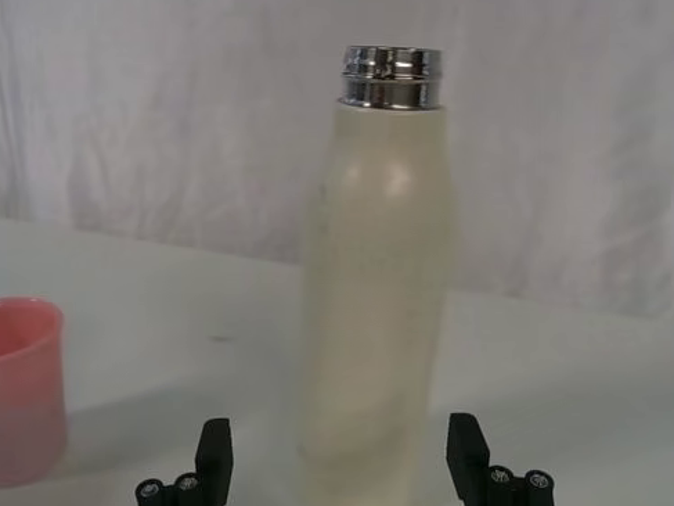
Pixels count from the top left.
> Where along the depth axis is the cream-white thermos, counting from the camera? I need it in millimetres.
From the viewpoint of this photo, the cream-white thermos is 225 mm away.
> depth from camera for the spot at [313, 434]
I need it in millimetres.
The image puts the spot at [313, 434] at a depth of 255 mm.
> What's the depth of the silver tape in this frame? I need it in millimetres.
I'd need a view that shows the silver tape, and this one doesn't.
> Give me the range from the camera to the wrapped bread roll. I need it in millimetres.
I can't find the wrapped bread roll in this picture.
